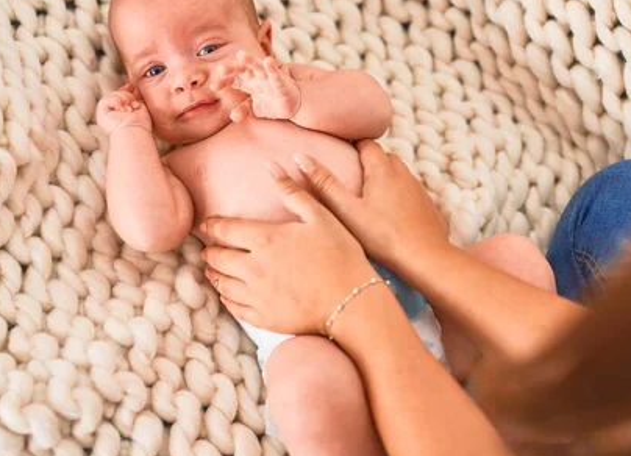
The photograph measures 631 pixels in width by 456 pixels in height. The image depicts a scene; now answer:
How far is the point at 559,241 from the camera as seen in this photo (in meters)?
1.00

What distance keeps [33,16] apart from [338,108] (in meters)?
0.34

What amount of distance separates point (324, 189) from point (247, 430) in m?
0.25

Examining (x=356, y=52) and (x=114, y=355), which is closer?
(x=114, y=355)

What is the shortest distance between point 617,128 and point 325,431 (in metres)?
0.58

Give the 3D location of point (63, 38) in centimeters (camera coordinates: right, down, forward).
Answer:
(-27, -20, 93)

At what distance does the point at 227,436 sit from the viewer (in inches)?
30.9

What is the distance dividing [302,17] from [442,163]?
0.83 ft

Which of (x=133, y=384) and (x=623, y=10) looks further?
(x=623, y=10)

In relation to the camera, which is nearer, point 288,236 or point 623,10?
point 288,236

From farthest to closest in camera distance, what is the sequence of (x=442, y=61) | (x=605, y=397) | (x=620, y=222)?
(x=442, y=61)
(x=620, y=222)
(x=605, y=397)

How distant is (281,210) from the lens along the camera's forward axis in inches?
34.1

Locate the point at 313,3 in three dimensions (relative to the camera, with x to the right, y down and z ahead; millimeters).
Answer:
(-3, -282, 1077)

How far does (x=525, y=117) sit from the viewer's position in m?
1.09

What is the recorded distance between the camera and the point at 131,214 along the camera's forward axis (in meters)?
0.81

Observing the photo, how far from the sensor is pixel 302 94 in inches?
35.2

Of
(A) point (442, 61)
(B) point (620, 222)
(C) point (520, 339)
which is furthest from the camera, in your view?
(A) point (442, 61)

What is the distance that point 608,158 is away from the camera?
1.09 metres

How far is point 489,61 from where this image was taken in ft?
3.61

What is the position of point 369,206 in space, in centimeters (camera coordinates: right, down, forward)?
(5, -2, 86)

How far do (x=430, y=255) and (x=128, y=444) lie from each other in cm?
32

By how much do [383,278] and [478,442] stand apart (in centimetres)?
21

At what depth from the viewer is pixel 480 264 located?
2.67ft
